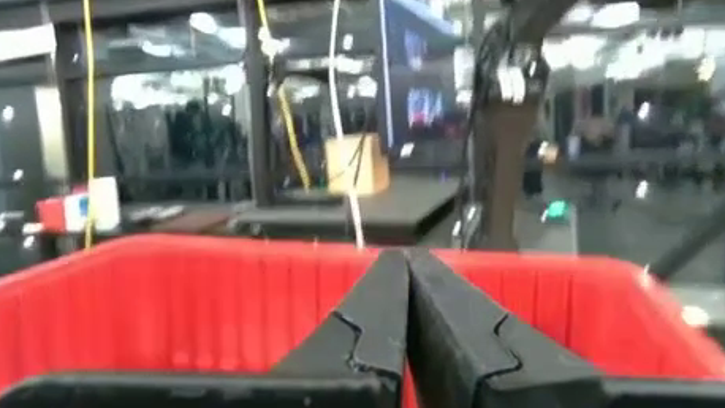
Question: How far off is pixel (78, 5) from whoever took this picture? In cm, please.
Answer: Roughly 355.1 centimetres

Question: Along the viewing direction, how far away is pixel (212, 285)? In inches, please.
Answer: Roughly 23.5 inches

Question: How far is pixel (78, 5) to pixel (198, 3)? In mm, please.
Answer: Roughly 914 millimetres

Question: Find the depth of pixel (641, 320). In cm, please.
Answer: Roughly 38.1 centimetres

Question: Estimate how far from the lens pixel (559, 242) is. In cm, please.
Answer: Roughly 113.3 centimetres

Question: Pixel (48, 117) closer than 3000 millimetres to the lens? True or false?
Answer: False

